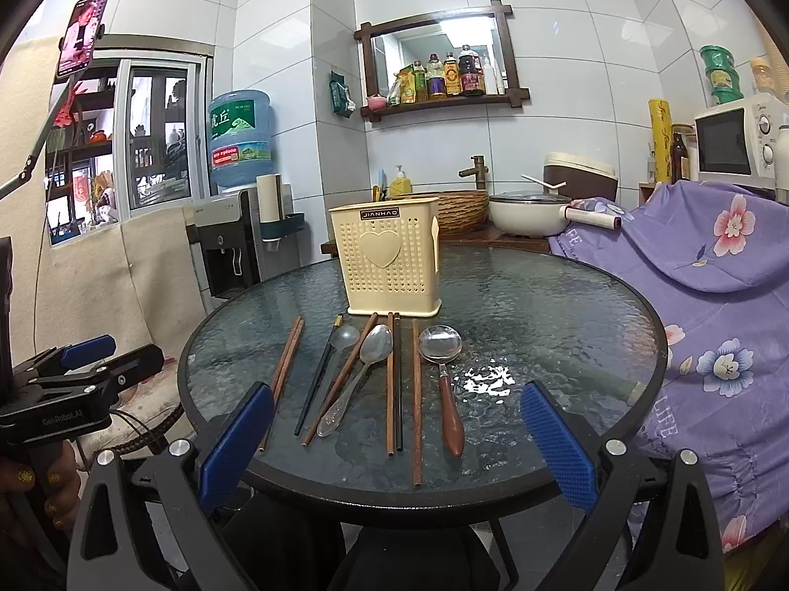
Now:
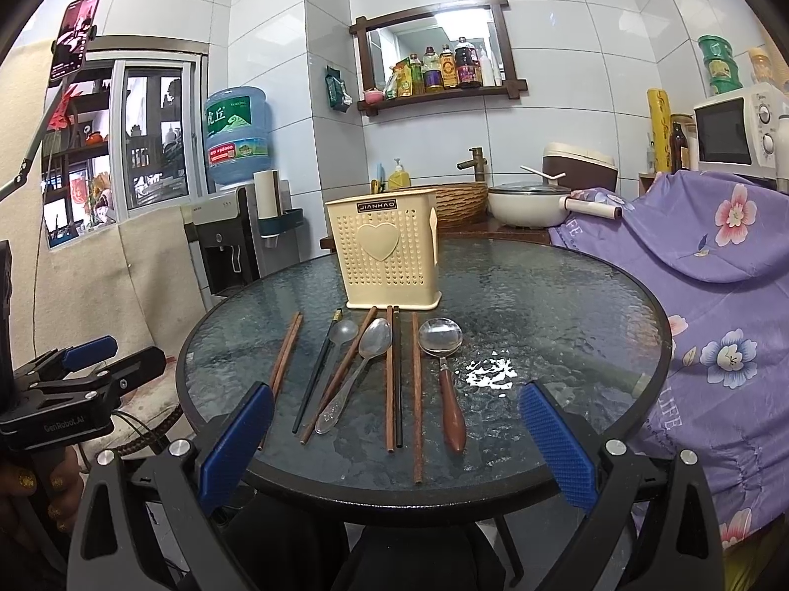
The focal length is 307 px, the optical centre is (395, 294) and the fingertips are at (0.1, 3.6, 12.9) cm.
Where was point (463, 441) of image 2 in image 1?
[461, 445]
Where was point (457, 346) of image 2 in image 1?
[456, 353]
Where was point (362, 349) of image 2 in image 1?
[363, 355]
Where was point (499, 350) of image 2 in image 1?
[498, 358]
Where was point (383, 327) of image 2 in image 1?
[383, 334]
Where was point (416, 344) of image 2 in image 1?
[416, 350]
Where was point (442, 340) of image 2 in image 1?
[442, 347]
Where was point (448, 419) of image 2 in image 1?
[447, 424]
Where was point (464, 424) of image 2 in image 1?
[462, 429]
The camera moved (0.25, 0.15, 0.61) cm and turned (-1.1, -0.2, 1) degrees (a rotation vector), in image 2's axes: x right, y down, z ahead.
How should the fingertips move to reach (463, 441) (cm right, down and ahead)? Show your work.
Same point in image 1: (461, 445)
Lens distortion: too large to triangulate
Estimated depth: about 18.0 cm
Right of the camera: about 4.4 cm
Down from the camera: about 9.6 cm
Offset = (right, down, depth) - fingertips = (4.4, 9.6, 18.0) - (0.1, 3.6, 12.9) = (4.3, 6.0, 5.1) cm
Between the fingers? no
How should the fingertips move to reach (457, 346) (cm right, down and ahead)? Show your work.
Same point in image 1: (456, 353)
Lens distortion: small
Corrected for the turn = (456, 353) rotated by (1.1, 0.2, -1) degrees = (458, 346)
Disparity in x = 458 - 457 = 1 px, too small to triangulate
Estimated depth: about 30.0 cm
Right of the camera: about 6.2 cm
Down from the camera: about 5.3 cm
Offset = (right, down, depth) - fingertips = (6.2, 5.3, 30.0) - (0.1, 3.6, 12.9) = (6.1, 1.7, 17.1) cm
Between the fingers? no
